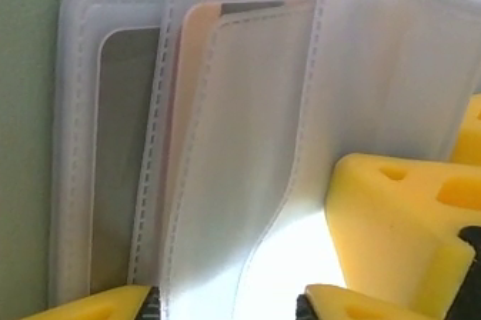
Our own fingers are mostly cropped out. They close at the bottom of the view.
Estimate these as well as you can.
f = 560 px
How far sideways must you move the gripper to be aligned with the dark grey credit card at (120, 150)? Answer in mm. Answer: Probably 16 millimetres to the left.
